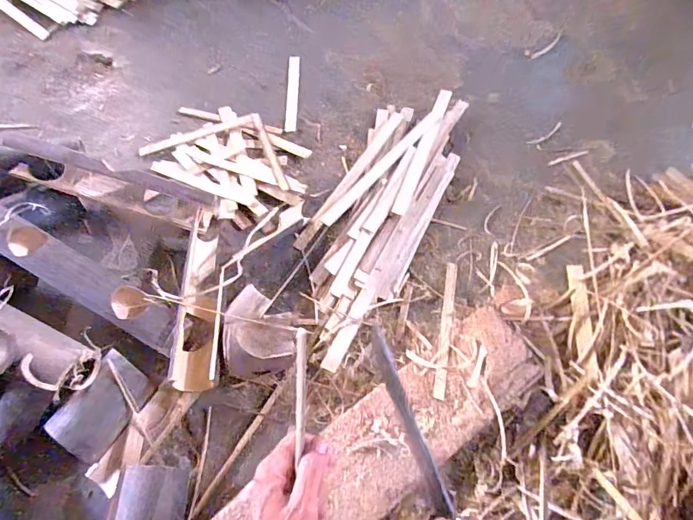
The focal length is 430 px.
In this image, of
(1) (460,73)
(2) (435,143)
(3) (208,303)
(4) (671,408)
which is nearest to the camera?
(4) (671,408)

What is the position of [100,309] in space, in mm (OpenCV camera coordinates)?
(-361, 73, 607)

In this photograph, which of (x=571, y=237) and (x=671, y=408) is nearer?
(x=671, y=408)

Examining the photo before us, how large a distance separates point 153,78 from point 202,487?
0.877 metres

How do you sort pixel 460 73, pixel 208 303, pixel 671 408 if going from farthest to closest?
1. pixel 460 73
2. pixel 208 303
3. pixel 671 408

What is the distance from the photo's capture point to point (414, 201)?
0.769m

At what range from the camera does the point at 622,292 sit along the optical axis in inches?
27.17

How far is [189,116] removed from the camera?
0.895m

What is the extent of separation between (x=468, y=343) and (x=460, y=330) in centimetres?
2.3

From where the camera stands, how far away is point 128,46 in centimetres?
103.9

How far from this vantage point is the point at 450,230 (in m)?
0.772

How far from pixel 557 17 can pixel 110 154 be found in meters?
1.029

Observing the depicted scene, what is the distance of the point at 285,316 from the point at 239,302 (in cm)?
9.6

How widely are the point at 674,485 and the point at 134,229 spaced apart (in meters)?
0.850

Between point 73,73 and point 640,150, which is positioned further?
point 73,73

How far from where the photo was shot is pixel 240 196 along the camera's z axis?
77.8 cm

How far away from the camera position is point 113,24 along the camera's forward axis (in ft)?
3.525

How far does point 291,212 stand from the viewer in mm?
774

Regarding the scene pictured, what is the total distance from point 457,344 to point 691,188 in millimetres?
489

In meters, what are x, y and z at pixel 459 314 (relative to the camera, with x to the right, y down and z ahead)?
(0.168, 0.082, 0.673)

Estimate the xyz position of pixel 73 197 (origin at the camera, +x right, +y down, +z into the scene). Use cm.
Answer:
(-47.6, -10.8, 71.7)

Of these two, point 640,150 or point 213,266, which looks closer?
point 213,266

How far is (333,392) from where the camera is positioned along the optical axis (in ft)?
2.043
